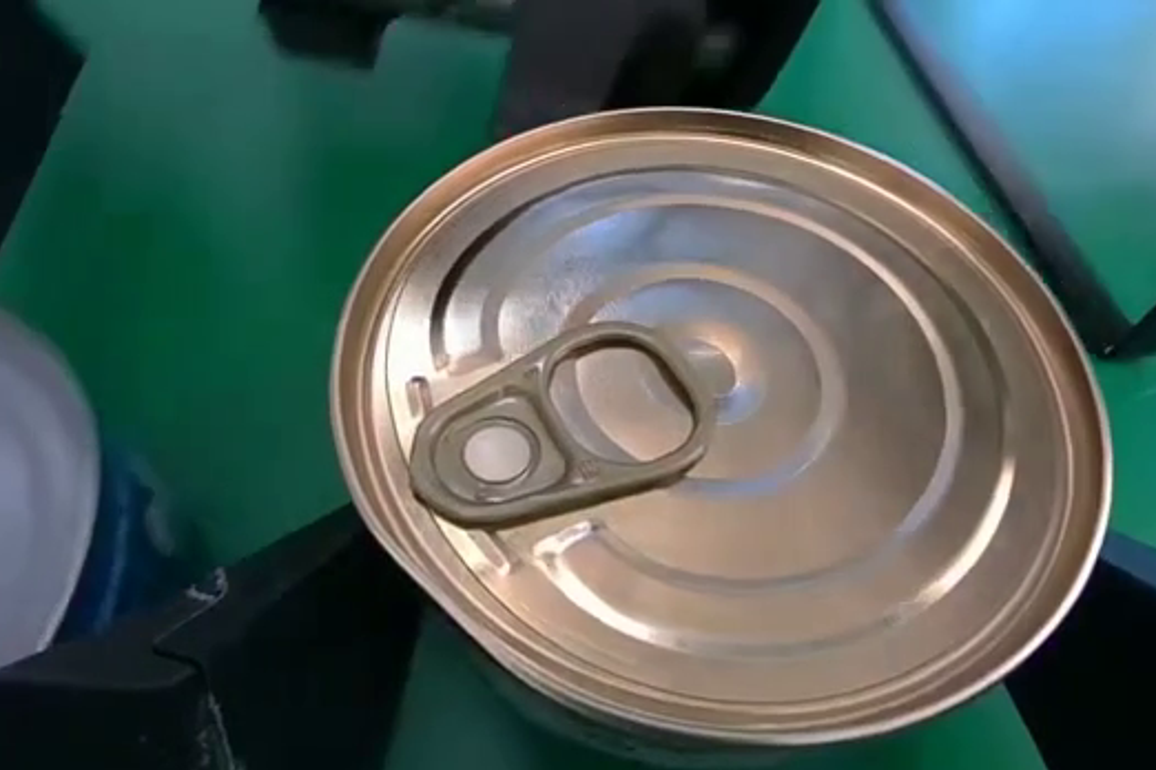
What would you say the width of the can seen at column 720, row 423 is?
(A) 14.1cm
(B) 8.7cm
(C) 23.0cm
B
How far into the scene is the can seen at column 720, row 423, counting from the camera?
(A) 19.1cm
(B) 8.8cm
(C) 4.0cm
B
